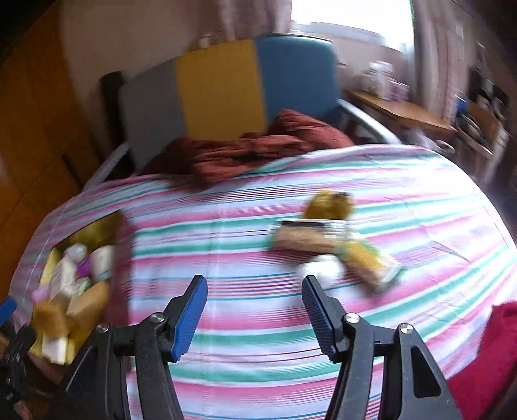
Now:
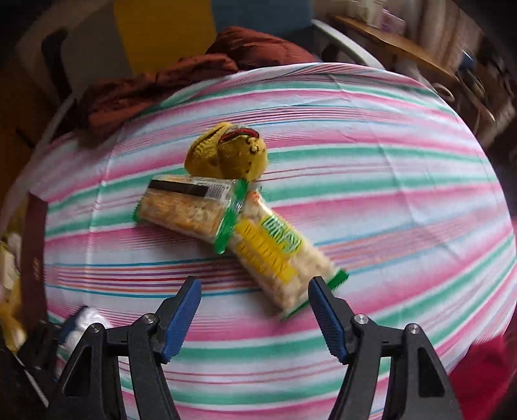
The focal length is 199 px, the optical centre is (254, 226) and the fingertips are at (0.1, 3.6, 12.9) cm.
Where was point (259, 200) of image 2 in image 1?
[355, 232]
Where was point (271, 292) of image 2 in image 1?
[370, 282]
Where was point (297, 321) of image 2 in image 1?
[385, 299]
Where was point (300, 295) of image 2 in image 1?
[386, 278]
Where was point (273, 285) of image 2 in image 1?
[371, 277]
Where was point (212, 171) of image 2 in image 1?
[327, 215]
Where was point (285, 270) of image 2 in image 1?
[376, 266]
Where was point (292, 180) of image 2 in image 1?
[362, 224]
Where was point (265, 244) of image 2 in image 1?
[364, 254]
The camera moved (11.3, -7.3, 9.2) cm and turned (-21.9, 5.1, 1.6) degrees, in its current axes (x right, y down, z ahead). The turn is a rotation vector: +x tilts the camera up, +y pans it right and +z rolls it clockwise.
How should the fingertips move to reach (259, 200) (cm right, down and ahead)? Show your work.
Same point in image 1: (355, 232)
Lens distortion: too large to triangulate
Estimated depth ≈ 15.9 cm
Right of the camera = (x - centre x) × depth / focal length = (259 - 254) × 15.9 / 199 = 0.4 cm
Down from the camera = (y - centre y) × depth / focal length = (200 - 226) × 15.9 / 199 = -2.1 cm
Offset = (right, down, depth) - fingertips = (0.4, -2.1, 15.9) - (0.1, 3.6, 12.9) = (0.3, -5.7, 3.0) cm
Would the fingertips close on that exact spot? no
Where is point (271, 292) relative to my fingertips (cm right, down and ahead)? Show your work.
Same point in image 1: (370, 282)
Lens distortion: too large to triangulate
Estimated depth ≈ 14.1 cm
Right of the camera ≈ 1.3 cm
Down from the camera ≈ 4.9 cm
Offset = (right, down, depth) - fingertips = (1.3, 4.9, 14.1) - (0.1, 3.6, 12.9) = (1.2, 1.3, 1.2) cm
Would the fingertips close on that exact spot? maybe
